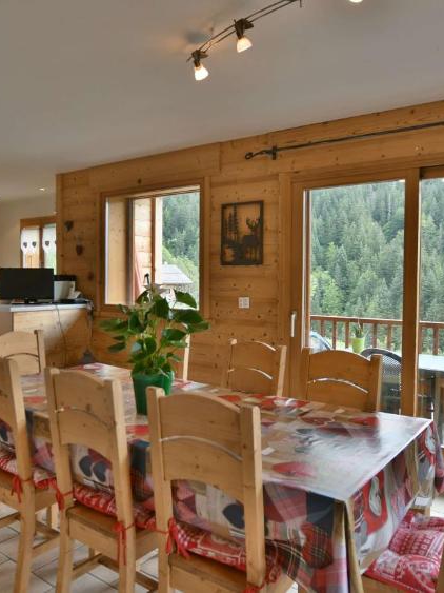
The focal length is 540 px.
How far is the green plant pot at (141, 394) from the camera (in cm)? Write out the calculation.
Edges: (145, 373), (145, 416)
Physical size ≈ 18.0 cm
Size in pixels = 416 − 373 = 43 px
Depth = focal length × physical size / size in pixels = 540 × 18.0 / 43 = 226.0 cm
